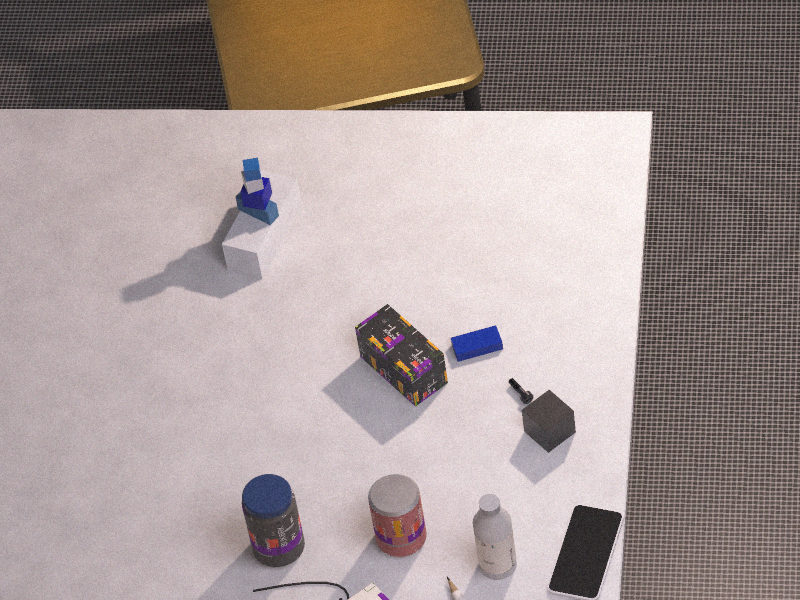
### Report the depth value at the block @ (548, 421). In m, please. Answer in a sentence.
The block @ (548, 421) lies at roughly 4.78 metres from the camera.

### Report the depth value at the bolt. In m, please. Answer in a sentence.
The bolt lies at roughly 4.87 metres from the camera.

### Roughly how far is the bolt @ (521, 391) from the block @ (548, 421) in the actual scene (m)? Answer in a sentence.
The distance from the bolt @ (521, 391) to the block @ (548, 421) is 0.11 metres.

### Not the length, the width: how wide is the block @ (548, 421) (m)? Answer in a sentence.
Side to side, the width of the block @ (548, 421) is about 0.07 metres.

